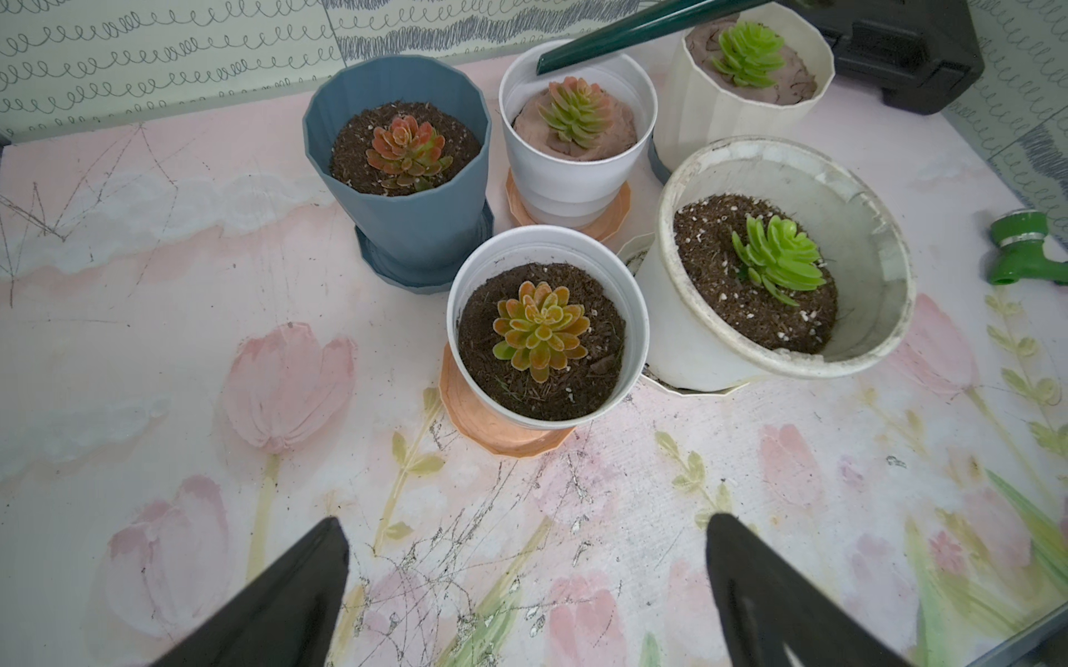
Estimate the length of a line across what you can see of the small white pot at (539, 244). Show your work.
Real size: about 13.3 cm
Edge pixels: (497, 235), (598, 416)
Apparent size = sqrt((598 - 497)^2 + (416 - 235)^2) = 207 px
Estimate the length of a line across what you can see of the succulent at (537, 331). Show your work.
Real size: about 5.9 cm
Edge pixels: (501, 359), (573, 304)
Apparent size = sqrt((573 - 501)^2 + (359 - 304)^2) = 91 px
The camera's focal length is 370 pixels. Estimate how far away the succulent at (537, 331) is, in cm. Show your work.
Distance from the camera = focal length * real size / apparent size = 370 * 5.9 / 91 = 24.0 cm
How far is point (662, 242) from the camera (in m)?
0.235
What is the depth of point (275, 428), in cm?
31.7
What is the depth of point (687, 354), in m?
0.275
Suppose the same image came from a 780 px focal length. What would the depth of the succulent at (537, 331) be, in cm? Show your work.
Distance from the camera = focal length * real size / apparent size = 780 * 5.9 / 91 = 50.6 cm
